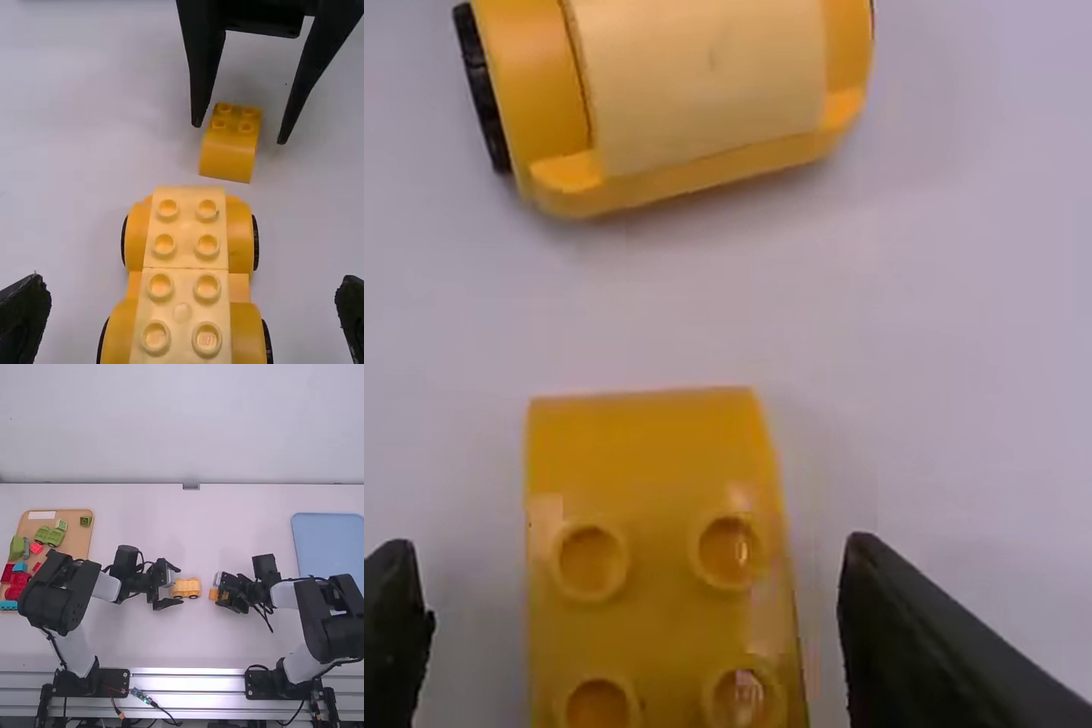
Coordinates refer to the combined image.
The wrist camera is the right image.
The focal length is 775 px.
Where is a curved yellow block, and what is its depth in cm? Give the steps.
Position in the image: (660, 465)
Edges: (527, 583), (790, 574)
Apparent size = √((790 - 527)² + (583 - 574)²) = 263 px
Actual size ≈ 2.9 cm
Distance from the camera = focal length × actual size / apparent size = 775 × 2.9 / 263 = 8.5 cm
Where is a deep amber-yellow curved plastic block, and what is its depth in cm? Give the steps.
Position in the image: (660, 603)
Edges: (527, 583), (790, 573)
Apparent size = √((790 - 527)² + (583 - 573)²) = 263 px
Actual size ≈ 2.9 cm
Distance from the camera = focal length × actual size / apparent size = 775 × 2.9 / 263 = 8.5 cm
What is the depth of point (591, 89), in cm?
10.0
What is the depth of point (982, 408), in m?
0.119
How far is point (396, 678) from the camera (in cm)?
8.5
